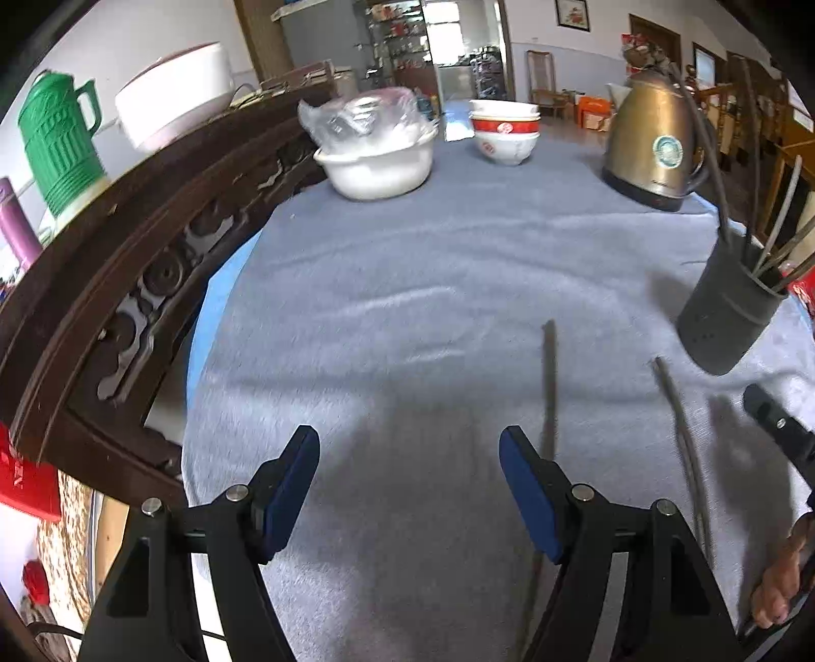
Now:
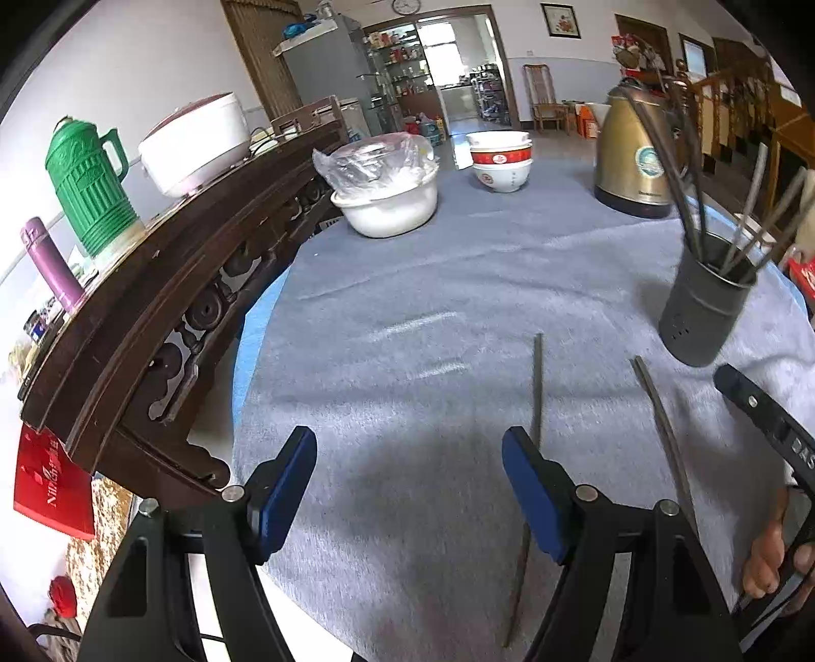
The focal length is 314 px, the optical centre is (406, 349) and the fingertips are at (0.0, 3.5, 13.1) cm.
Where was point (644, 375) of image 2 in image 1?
[666, 379]
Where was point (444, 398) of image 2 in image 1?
[434, 389]
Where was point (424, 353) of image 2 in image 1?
[411, 334]
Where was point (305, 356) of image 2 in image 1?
[270, 331]
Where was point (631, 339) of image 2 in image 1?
[650, 338]
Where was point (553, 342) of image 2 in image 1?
[564, 332]
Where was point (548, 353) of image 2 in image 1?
[559, 344]
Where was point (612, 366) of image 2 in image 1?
[629, 366]
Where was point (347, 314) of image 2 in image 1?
[323, 285]
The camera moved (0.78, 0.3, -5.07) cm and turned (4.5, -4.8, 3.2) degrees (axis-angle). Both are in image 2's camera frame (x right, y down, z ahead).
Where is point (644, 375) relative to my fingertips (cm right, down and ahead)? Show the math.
Match in image 1: (666, 379)
Lens distortion: too large to triangulate
Depth: about 20.7 cm
Right of the camera: about 20.0 cm
Down from the camera: about 2.2 cm
From the fingertips = (right, down, depth) - fingertips = (20.0, 2.2, 20.7) - (0.0, 3.5, 13.1) = (20.0, -1.3, 7.6) cm
If I closed now, would that point be between the fingertips? no
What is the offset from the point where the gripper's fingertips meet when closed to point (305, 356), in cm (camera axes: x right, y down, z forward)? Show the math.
Match in image 1: (270, 331)
Lens distortion: small
Without the rotation = (270, 331) rotated by (-4.5, 4.8, -3.2) degrees = (300, 363)
Disparity in y = 363 - 356 = 7 px, too small to triangulate
Depth: about 33.4 cm
Right of the camera: about -11.2 cm
Down from the camera: about 0.7 cm
From the fingertips = (right, down, depth) - fingertips = (-11.2, 0.7, 33.4) - (0.0, 3.5, 13.1) = (-11.2, -2.8, 20.3) cm
If I closed now, would that point be between the fingertips? no
